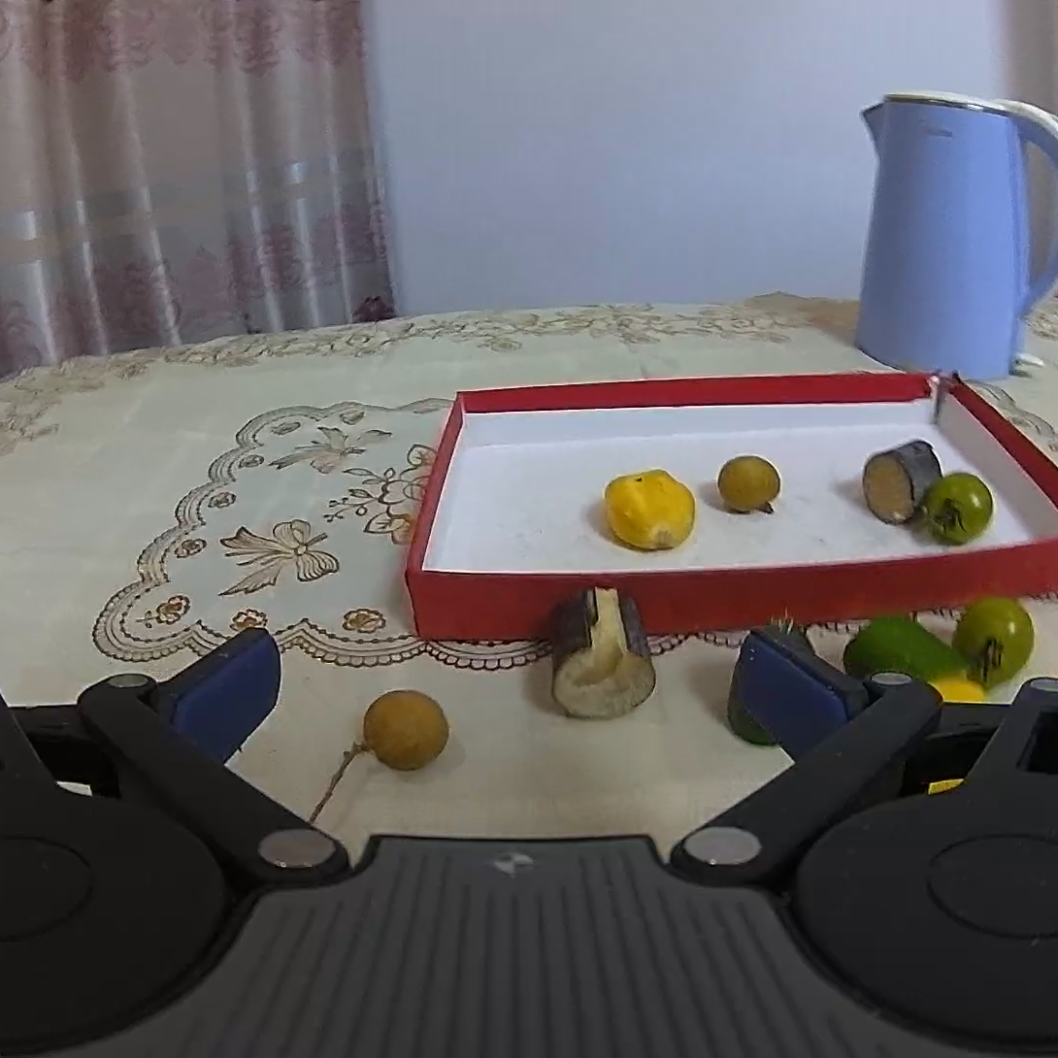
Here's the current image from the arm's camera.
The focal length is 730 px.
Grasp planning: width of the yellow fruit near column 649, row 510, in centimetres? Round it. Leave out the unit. 4
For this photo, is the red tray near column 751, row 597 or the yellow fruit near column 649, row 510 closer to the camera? red tray
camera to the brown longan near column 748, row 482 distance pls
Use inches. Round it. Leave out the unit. 13
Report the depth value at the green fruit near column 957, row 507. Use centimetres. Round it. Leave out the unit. 30
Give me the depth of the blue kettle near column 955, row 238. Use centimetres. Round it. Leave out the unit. 48
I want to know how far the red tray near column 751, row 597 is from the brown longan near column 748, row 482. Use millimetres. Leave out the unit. 90
